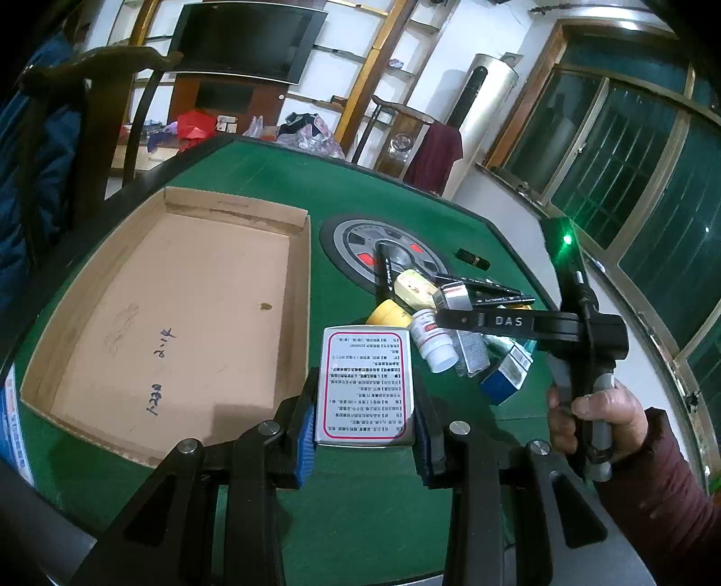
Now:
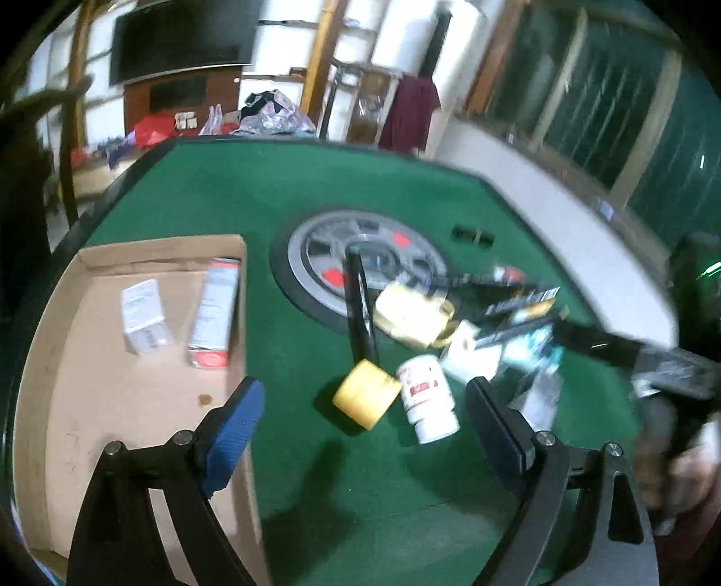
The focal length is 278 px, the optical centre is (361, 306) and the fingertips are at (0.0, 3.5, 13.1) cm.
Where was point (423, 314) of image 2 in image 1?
[430, 290]
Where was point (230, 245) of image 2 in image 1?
[298, 216]
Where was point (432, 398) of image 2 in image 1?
[437, 333]
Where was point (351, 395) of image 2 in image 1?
[381, 317]
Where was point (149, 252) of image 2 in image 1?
[229, 204]
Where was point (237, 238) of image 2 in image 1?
[304, 212]
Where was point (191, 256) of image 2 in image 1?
[264, 216]
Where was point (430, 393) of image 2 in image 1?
[437, 331]
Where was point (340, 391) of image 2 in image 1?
[371, 317]
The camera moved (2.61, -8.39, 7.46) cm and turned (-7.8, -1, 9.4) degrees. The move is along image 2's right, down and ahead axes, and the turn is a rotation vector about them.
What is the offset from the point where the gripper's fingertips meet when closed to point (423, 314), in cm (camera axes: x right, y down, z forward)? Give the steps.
Same point in image 1: (430, 290)
Lens distortion: small
Corrected for the turn = (430, 290) rotated by (7.8, 1, -9.4) degrees = (430, 240)
Shift in y = 240 - 314 = -74 px
Pixels from centre = 240 - 306 = -66 px
Depth = (focal length · move down - pixels from centre · move ahead) / shift = (278 · (-8.39) - (-66) · 7.46) / (-74) = (-2332.42 - (-492.36)) / (-74) = -1840.06 / (-74) = 24.9 cm
Right of the camera ≈ 5.7 cm
Down from the camera ≈ 0.8 cm
From the fingertips = (right, down, depth) - fingertips = (5.7, 0.8, 24.9) - (0.0, 3.5, 13.1) = (5.7, -2.7, 11.8) cm
Is that point where the fingertips would close? no
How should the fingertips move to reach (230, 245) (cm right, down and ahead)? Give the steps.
Same point in image 1: (298, 216)
Lens distortion: large, but it has little effect on this depth
Corrected for the turn = (298, 216) rotated by (7.8, 1, -9.4) degrees = (282, 185)
Shift in y = 185 - 245 = -60 px
Pixels from centre = 185 - 306 = -121 px
Depth = (focal length · move down - pixels from centre · move ahead) / shift = (278 · (-8.39) - (-121) · 7.46) / (-60) = (-2332.42 - (-902.66)) / (-60) = -1429.76 / (-60) = 23.8 cm
Right of the camera ≈ -12.4 cm
Down from the camera ≈ -5.7 cm
From the fingertips = (right, down, depth) - fingertips = (-12.4, -5.7, 23.8) - (0.0, 3.5, 13.1) = (-12.4, -9.2, 10.7) cm
Is that point where the fingertips would close? no
